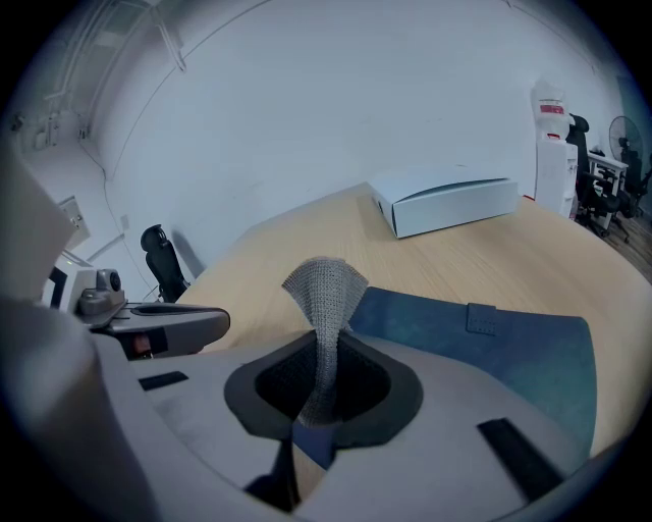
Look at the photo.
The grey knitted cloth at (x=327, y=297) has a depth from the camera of 101 mm.
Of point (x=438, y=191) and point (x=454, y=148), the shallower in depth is point (x=438, y=191).
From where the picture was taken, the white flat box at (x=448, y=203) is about 183 mm away.
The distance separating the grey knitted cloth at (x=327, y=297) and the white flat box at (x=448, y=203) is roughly 215 mm.
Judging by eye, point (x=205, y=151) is 724 mm from the camera.
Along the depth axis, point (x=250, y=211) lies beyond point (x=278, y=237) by 430 mm.
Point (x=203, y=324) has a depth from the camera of 100 mm.
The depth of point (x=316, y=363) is 89 mm.
